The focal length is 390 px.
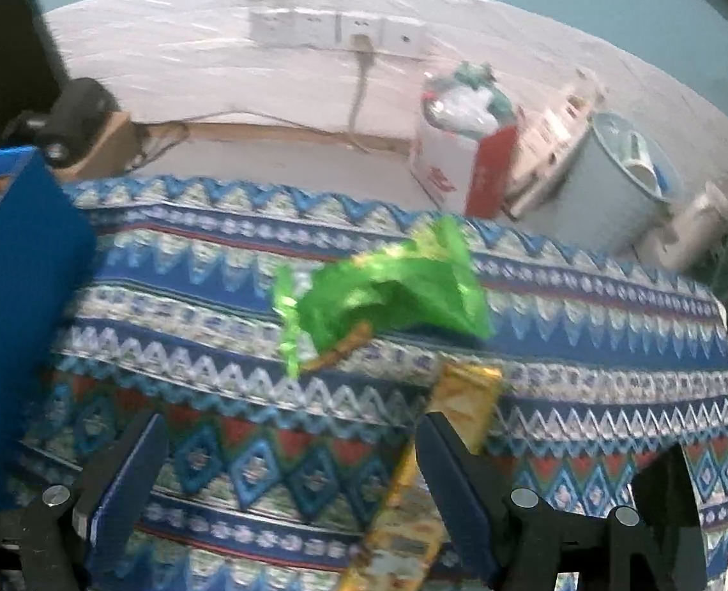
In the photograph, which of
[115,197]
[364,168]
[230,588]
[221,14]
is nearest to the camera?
[230,588]

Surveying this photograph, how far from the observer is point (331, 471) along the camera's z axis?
22.5 centimetres

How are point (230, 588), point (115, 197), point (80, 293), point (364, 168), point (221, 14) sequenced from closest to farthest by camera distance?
1. point (230, 588)
2. point (80, 293)
3. point (115, 197)
4. point (221, 14)
5. point (364, 168)

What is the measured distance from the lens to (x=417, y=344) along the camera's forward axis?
0.892 ft

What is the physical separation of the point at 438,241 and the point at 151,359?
19.7cm

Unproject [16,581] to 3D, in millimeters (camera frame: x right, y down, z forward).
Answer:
(-216, 190, 126)

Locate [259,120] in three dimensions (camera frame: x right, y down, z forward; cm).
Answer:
(-23.1, -41.7, 84.0)

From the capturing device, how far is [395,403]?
252mm

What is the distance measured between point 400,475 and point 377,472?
29mm

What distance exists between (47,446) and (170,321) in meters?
0.12

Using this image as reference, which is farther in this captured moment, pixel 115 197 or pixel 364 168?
pixel 364 168

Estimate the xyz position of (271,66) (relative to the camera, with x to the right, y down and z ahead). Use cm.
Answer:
(-17.3, -48.7, 71.6)

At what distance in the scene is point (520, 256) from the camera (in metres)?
0.29

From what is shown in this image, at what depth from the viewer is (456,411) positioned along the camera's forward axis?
0.23 m

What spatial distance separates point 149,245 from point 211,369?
4.21 inches

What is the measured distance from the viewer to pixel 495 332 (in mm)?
281

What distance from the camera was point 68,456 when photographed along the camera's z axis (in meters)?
0.18

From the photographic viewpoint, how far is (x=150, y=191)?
0.28 m

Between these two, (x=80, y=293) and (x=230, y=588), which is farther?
(x=80, y=293)

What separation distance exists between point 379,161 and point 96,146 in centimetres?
65.3

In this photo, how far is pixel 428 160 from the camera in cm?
68.8

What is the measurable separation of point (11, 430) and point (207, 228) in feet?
0.70
